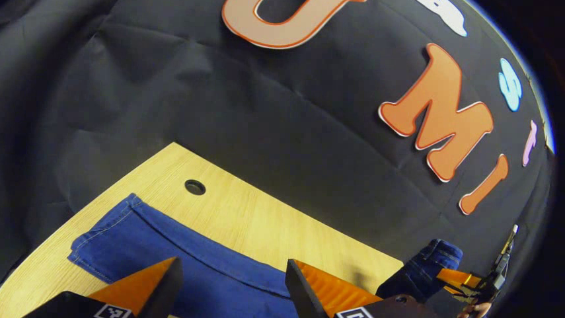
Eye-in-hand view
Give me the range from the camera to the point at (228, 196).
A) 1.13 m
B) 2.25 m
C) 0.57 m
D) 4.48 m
C
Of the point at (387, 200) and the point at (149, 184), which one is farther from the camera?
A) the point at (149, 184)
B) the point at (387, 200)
B
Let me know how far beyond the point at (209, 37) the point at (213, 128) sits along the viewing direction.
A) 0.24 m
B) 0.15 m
B
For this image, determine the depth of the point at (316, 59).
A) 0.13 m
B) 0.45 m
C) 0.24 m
B
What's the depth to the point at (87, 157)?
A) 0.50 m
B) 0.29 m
A
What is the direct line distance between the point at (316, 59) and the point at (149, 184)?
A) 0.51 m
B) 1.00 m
A
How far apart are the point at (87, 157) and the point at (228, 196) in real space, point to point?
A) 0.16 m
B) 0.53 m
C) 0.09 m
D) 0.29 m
B
